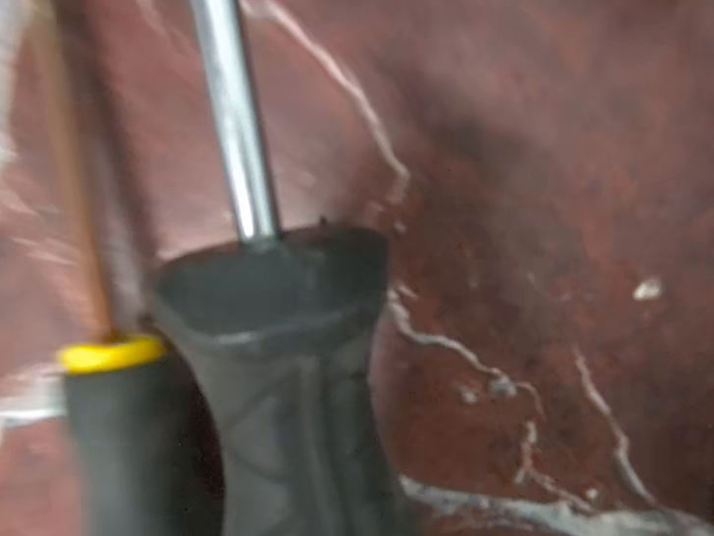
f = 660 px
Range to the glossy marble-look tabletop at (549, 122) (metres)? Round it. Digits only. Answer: 0.09
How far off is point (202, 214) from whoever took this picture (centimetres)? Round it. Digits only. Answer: 11
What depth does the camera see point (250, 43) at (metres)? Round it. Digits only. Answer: 0.10
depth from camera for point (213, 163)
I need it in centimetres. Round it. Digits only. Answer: 10
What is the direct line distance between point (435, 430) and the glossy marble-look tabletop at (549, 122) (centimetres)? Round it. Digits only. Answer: 5
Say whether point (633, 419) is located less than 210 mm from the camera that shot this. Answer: yep
